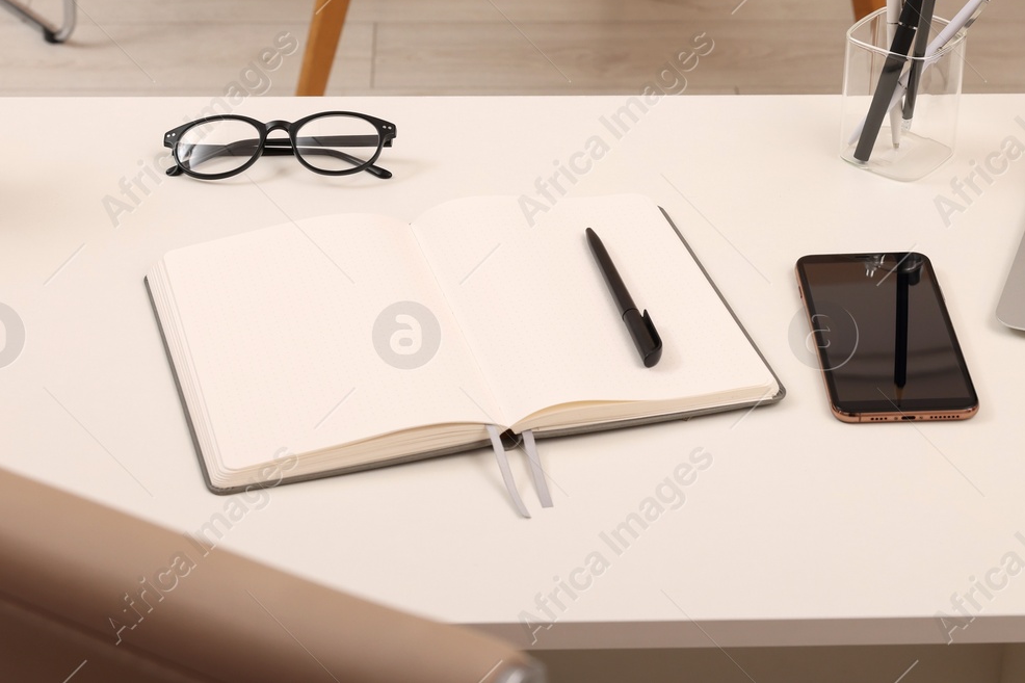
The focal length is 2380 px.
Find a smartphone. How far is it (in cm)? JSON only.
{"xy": [886, 339], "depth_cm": 123.5}
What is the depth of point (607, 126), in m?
1.420
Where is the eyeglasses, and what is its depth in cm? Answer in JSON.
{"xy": [299, 141], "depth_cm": 138.0}
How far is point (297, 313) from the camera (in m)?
1.231
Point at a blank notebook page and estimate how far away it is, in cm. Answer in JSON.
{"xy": [576, 308], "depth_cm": 124.6}
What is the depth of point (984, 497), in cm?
114.2
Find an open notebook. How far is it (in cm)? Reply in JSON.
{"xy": [438, 334], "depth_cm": 122.0}
